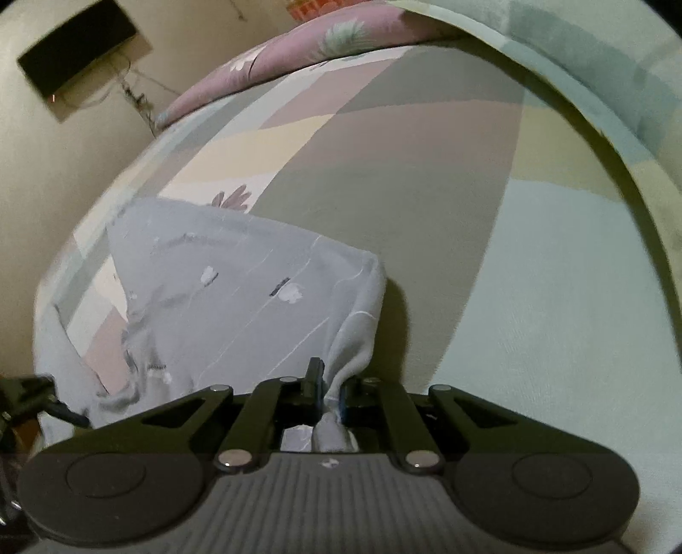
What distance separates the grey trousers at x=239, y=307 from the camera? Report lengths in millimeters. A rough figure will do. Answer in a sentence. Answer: From the lens, the grey trousers at x=239, y=307 are about 239 mm away.
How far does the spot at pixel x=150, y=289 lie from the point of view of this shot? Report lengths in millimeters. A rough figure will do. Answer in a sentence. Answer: Looking through the camera, the spot at pixel x=150, y=289 is about 330 mm away.
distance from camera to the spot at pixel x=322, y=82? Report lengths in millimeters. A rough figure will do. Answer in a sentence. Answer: The spot at pixel x=322, y=82 is at a depth of 507 mm.
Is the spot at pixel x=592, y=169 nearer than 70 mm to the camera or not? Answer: nope
